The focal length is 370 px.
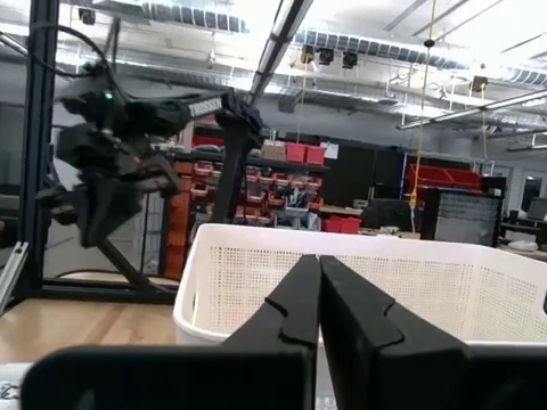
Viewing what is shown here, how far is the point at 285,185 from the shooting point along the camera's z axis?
91.62 inches

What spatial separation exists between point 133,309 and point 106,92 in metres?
0.416

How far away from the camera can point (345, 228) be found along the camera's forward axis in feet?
7.917

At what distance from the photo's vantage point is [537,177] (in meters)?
4.912

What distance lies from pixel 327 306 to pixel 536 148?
5972 millimetres

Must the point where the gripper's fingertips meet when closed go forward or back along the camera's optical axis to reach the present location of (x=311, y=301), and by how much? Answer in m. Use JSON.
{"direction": "back", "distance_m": 0.035}

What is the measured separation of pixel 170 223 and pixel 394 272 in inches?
91.97

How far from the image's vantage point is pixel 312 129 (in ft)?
15.908

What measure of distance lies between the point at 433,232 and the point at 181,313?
2.555 m

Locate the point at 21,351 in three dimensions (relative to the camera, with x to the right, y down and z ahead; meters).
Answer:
(-0.352, 0.205, 0.517)

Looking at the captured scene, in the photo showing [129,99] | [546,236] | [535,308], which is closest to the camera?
[535,308]

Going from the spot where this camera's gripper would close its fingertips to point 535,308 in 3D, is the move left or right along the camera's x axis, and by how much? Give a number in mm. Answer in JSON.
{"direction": "right", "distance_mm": 271}

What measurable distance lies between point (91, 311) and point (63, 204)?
295 millimetres

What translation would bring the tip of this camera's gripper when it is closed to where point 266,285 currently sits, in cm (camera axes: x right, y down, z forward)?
(-2.1, 7.4, 32.0)

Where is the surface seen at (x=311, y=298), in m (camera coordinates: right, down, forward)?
(0.008, 0.019, 0.075)

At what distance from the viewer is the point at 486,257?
0.463 metres

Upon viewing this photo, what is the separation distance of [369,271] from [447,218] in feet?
7.328

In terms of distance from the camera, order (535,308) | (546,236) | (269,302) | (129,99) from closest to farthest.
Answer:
(269,302) < (535,308) < (129,99) < (546,236)

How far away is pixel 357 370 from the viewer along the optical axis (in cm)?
6.6

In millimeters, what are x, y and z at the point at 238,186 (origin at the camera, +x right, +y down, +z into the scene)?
(-73, -40, 790)

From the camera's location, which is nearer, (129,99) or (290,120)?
(129,99)

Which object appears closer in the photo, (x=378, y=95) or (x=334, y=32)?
(x=334, y=32)

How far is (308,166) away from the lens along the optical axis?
2.294 meters

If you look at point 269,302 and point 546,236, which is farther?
point 546,236

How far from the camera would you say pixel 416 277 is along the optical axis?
460 mm

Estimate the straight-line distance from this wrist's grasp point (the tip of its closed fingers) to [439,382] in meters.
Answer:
0.071

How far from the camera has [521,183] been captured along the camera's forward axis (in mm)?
4913
